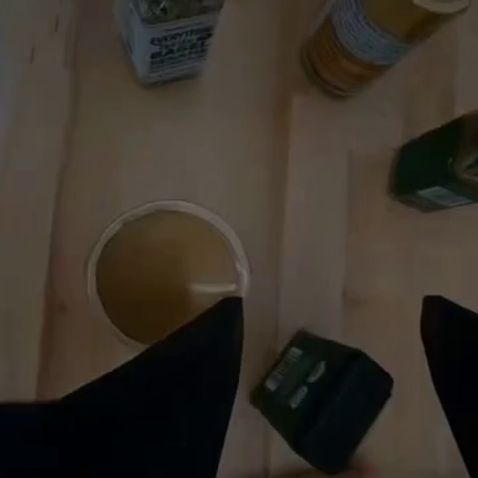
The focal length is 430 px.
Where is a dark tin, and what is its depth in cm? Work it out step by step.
Position in the image: (319, 397)
Opposite edges: (288, 444), (356, 349)
Apparent size = sqrt((356 - 288)^2 + (444 - 349)^2) = 117 px
Physical size ≈ 5.8 cm
Depth = focal length * physical size / apparent size = 430 * 5.8 / 117 = 21.3 cm
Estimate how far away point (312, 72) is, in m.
0.299
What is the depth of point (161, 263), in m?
0.168
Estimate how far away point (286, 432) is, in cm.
21.9
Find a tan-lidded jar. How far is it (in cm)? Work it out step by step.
Position in the image: (166, 271)
Opposite edges: (91, 303), (231, 229)
Apparent size = sqrt((231 - 91)^2 + (303 - 229)^2) = 158 px
Physical size ≈ 5.8 cm
Depth = focal length * physical size / apparent size = 430 * 5.8 / 158 = 15.8 cm
